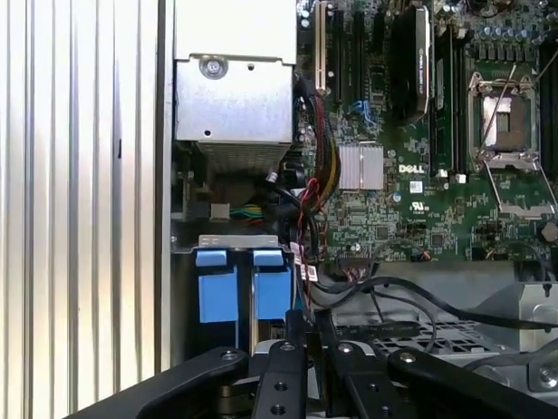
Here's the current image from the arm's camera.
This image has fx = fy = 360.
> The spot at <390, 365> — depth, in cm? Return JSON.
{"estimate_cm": 9.4}
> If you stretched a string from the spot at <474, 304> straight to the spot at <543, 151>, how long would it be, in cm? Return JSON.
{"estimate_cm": 17.6}
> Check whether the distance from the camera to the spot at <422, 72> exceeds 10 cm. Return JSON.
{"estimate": true}
